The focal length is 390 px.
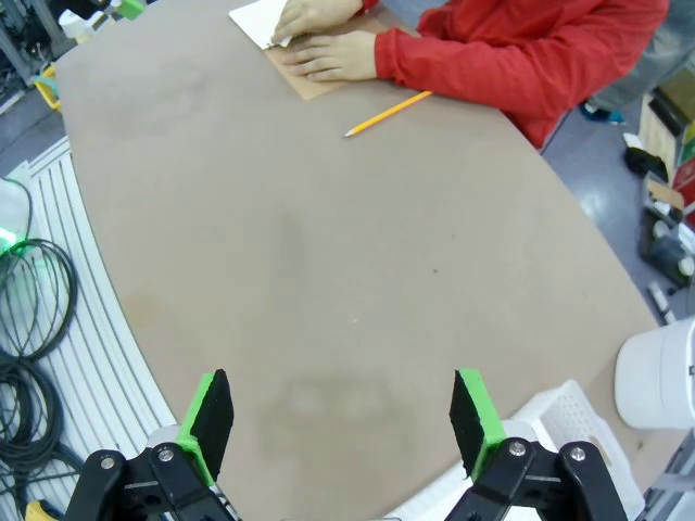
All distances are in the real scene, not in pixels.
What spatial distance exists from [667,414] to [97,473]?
1.673ft

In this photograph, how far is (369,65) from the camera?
1.701 ft

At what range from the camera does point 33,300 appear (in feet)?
1.823

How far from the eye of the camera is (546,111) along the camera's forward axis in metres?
0.511

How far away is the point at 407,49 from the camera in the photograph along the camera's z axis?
49.4 cm

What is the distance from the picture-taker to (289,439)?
1.301ft

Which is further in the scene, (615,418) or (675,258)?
(675,258)

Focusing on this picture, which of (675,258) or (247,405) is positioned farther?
(675,258)

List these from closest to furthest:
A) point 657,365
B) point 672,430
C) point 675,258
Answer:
point 657,365 < point 672,430 < point 675,258

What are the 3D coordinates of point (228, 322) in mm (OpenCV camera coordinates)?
(-135, 60, 431)

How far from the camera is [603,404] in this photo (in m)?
0.419

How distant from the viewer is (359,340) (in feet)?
1.421

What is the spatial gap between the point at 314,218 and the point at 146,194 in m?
0.231

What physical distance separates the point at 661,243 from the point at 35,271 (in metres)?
2.194

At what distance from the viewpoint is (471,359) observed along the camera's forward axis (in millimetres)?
432

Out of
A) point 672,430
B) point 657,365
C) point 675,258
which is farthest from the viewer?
point 675,258

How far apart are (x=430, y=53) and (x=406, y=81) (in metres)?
0.055

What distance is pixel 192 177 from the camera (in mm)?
484

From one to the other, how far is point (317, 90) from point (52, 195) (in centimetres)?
56.3

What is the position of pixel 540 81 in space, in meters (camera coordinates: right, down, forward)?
(0.277, -0.271, 0.478)

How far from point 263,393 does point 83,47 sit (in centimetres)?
74.1

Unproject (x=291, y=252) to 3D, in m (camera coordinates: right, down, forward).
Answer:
(-0.066, -0.021, 0.460)

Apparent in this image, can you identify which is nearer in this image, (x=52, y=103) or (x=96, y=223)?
(x=96, y=223)
